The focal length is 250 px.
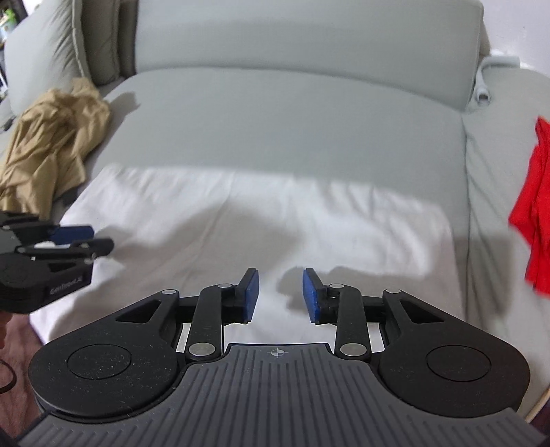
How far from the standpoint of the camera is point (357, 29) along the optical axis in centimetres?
36.5

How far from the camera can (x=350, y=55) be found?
0.401 meters

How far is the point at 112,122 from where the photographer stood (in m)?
0.402

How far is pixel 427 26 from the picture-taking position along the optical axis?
12.17 inches

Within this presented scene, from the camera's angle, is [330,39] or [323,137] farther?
[330,39]

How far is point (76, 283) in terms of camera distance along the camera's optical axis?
129 millimetres

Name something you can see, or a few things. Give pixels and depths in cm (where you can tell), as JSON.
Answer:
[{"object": "white garment", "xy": [241, 213], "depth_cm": 24.2}, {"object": "grey sofa seat", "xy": [275, 120], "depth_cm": 33.6}, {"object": "crumpled tan garment", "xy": [52, 144]}, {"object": "white cable", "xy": [485, 93]}, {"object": "red garment", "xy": [536, 206]}]

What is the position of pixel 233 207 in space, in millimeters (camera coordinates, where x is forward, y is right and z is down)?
(248, -46, -11)

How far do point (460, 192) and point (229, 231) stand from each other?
0.286 meters

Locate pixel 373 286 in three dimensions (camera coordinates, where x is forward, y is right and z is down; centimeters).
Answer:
(18.3, 7.1, 5.2)

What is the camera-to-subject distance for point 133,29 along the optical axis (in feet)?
1.678

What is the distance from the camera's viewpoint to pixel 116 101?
459 mm

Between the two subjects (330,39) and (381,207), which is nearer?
(381,207)

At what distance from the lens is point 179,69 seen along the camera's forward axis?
511 millimetres

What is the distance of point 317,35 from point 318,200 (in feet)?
1.214

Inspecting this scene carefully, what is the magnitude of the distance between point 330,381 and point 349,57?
19.90 inches

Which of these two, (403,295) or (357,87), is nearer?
(403,295)

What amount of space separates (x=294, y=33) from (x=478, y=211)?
17.63 inches
